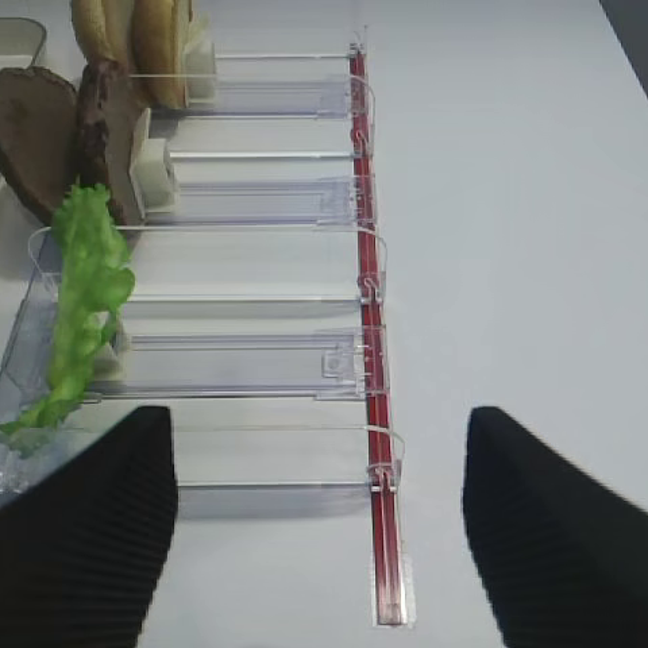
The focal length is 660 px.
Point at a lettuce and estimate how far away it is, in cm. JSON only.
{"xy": [97, 282], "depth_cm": 24.7}
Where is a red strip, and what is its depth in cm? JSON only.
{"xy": [385, 520], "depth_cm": 28.5}
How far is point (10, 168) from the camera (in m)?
0.32
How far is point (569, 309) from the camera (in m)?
0.35
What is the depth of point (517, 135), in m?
0.44
